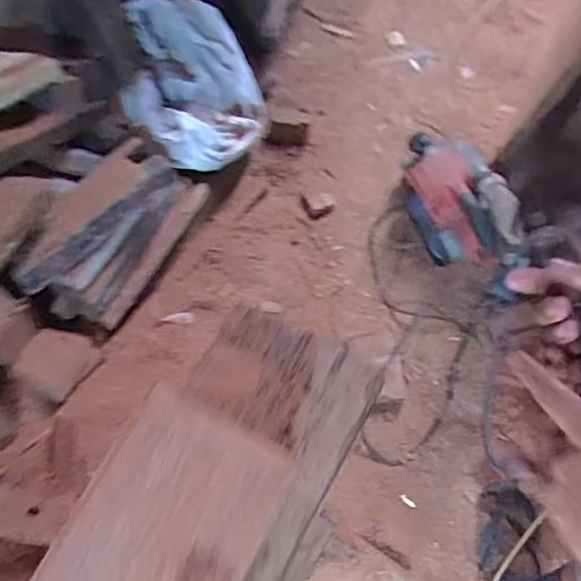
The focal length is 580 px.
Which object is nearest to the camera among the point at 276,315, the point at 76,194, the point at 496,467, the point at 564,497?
the point at 564,497

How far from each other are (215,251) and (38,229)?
438 millimetres

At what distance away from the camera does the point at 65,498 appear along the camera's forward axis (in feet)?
3.02

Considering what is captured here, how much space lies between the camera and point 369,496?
3.677 feet

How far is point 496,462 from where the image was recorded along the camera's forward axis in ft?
3.94

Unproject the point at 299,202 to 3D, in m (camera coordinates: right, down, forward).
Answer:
(0.021, -0.216, 1.485)

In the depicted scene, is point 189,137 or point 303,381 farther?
point 189,137

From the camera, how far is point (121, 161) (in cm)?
110.1

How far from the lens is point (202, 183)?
1346 mm

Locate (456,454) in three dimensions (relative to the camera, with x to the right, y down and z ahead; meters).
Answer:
(0.355, 0.351, 1.204)

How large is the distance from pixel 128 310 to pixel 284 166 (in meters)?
0.58

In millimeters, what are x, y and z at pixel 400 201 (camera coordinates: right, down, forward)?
(267, -211, 1449)

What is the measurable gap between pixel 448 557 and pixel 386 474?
0.20 m

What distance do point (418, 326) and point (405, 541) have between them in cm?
46.4

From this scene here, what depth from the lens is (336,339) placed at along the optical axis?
129.0cm

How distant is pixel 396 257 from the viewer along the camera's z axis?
142.9 cm

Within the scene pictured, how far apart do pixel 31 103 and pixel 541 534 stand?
49.28 inches

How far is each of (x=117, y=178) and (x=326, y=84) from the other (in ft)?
2.33

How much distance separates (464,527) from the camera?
3.735 feet

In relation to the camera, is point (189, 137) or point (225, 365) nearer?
point (225, 365)

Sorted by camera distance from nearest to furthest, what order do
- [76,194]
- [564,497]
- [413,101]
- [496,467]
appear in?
[564,497], [76,194], [496,467], [413,101]

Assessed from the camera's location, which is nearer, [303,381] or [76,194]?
[303,381]

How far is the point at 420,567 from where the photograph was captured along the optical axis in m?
1.08
